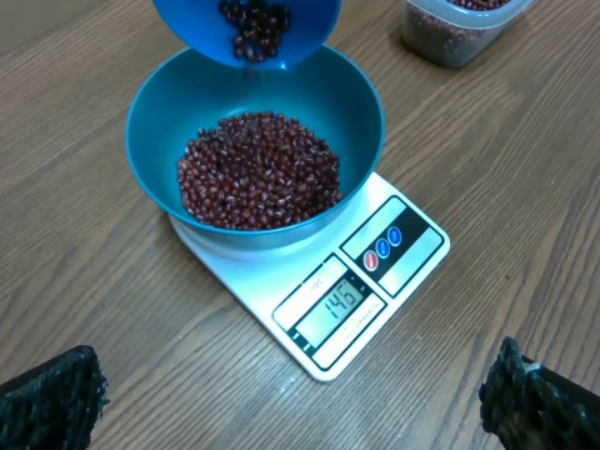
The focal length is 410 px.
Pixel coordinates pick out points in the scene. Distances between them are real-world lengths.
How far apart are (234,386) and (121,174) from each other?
21.4 cm

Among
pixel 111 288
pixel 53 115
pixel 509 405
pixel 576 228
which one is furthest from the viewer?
pixel 53 115

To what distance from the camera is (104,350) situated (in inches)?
11.66

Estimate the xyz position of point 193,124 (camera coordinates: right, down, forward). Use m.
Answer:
(-0.085, -0.080, 0.324)

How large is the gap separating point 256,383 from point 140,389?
0.082 m

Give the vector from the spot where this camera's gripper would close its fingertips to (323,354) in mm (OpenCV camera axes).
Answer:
(16, 55, 184)

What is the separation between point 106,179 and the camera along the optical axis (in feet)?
1.201

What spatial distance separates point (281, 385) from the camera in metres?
0.285

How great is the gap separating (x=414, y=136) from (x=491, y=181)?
0.082 metres

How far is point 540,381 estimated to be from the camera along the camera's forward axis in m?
0.079

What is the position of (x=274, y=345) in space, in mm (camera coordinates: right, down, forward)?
(-19, 88, 298)

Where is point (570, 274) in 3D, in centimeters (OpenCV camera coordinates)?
(21.8, 4.0, 32.4)

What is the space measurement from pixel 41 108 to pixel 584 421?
48.2 cm

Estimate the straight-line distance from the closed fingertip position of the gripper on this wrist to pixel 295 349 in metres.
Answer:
0.192

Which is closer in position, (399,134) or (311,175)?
(311,175)

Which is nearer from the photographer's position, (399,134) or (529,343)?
(529,343)

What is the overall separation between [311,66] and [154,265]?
0.655 feet

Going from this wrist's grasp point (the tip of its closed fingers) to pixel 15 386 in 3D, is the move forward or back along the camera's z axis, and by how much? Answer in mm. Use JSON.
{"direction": "back", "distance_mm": 24}

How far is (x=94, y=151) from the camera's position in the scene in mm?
380

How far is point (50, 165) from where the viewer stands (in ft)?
1.226

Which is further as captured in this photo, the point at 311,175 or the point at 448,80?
the point at 448,80

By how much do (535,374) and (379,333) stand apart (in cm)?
22.7

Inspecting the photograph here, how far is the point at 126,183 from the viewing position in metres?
0.364

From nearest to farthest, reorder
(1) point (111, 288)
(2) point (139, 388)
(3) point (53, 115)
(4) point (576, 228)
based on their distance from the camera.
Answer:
(2) point (139, 388), (1) point (111, 288), (4) point (576, 228), (3) point (53, 115)

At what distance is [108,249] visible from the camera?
1.097 ft

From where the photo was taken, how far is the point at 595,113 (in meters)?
0.402

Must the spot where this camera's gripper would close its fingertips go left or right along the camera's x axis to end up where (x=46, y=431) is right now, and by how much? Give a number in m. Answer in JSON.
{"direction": "left", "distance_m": 0.049}
